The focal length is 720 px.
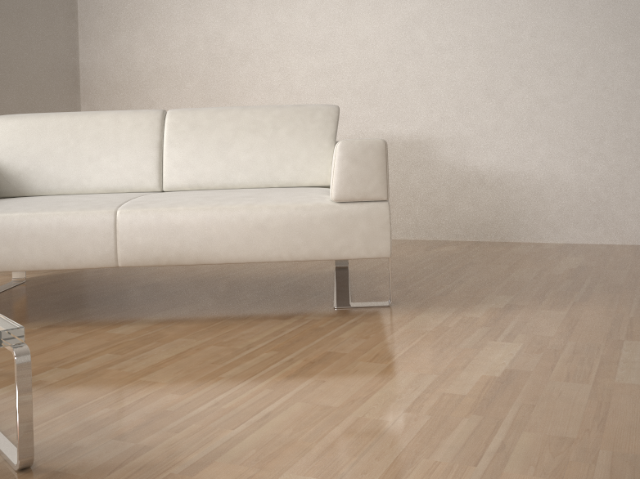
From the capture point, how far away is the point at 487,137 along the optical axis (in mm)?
3892

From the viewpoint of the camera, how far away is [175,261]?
2.36 meters

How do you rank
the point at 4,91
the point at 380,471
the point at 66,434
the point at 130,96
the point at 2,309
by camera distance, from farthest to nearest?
the point at 130,96 → the point at 4,91 → the point at 2,309 → the point at 66,434 → the point at 380,471

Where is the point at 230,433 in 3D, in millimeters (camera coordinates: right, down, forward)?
(-174, 376, 1481)

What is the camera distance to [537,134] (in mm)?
3770

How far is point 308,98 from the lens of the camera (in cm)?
435

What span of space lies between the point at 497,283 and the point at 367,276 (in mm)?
551

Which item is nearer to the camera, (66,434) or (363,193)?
(66,434)

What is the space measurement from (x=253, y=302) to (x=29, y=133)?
120 centimetres

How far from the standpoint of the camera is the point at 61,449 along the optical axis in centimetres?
144

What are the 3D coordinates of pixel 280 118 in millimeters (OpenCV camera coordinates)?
(-165, -503, 2949)

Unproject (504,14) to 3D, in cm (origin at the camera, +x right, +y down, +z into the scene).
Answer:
(101, -122, 375)

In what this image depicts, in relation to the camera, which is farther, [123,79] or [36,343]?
[123,79]

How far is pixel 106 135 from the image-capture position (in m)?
2.96

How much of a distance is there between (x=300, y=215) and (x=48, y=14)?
3438mm

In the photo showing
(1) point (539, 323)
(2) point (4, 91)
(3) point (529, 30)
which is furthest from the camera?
(2) point (4, 91)

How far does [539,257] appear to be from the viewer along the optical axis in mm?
3390

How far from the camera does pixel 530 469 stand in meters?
1.26

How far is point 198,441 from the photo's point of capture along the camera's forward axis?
1.45 metres

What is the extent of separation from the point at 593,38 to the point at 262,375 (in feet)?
8.89

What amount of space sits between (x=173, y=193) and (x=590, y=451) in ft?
5.94

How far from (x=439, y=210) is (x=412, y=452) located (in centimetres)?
283

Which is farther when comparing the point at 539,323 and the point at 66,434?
the point at 539,323
